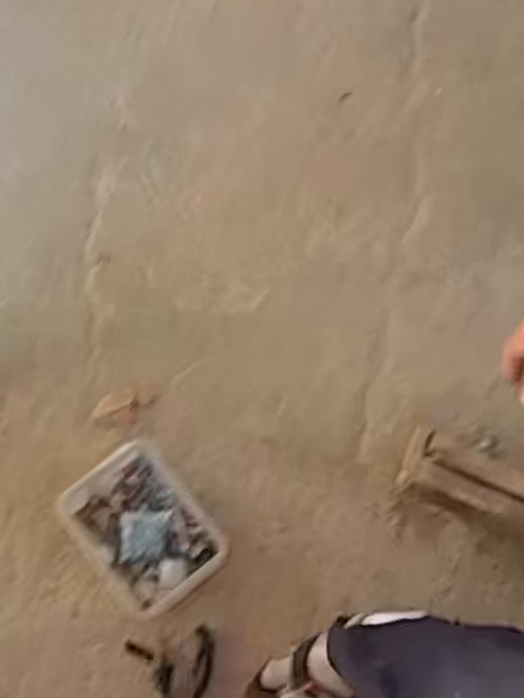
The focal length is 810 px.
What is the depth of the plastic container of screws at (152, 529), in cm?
119.7
